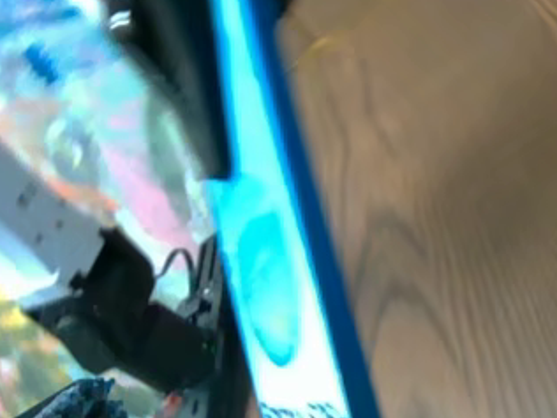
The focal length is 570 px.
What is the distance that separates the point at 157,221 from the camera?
115.8cm

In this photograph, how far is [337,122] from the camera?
2.296 ft

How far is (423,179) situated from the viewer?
48.9 cm

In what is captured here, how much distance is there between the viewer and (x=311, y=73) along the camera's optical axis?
0.89m

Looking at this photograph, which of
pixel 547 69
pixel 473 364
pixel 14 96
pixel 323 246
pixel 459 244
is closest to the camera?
pixel 323 246

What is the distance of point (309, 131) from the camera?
74.7 centimetres

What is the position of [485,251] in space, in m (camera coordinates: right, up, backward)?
(0.144, -0.030, -0.380)

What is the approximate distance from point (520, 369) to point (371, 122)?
0.38 metres

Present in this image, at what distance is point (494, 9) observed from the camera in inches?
23.22

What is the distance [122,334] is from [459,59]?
0.41 metres

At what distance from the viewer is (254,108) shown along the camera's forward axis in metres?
0.15

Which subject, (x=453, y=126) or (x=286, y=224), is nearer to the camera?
(x=286, y=224)

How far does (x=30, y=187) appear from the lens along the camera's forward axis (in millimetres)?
423

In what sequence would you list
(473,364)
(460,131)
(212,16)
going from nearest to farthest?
(212,16), (473,364), (460,131)

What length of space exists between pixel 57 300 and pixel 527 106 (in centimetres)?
38.7

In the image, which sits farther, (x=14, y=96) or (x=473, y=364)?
(x=14, y=96)

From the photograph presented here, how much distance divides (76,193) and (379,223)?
0.77 m

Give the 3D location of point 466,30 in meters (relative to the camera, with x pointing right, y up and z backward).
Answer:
(0.208, 0.198, -0.608)

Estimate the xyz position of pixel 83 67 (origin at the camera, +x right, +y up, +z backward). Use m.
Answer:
(-0.306, 0.227, -0.980)

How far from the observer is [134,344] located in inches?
18.42

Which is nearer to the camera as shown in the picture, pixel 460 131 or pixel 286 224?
pixel 286 224

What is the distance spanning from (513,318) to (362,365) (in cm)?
23.8

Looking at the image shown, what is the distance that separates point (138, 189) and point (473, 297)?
2.788 ft
